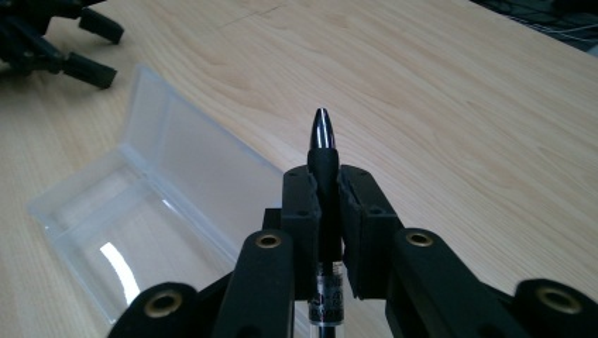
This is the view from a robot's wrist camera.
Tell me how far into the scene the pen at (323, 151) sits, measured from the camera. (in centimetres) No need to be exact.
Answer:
11
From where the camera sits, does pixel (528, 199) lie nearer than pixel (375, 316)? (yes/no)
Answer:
No.
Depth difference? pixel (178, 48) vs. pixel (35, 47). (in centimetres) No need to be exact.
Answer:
9
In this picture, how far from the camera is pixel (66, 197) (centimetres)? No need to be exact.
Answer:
24
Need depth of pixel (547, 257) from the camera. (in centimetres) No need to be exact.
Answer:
22
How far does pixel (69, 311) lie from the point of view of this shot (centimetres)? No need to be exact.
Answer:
19
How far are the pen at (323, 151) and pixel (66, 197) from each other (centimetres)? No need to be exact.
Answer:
23
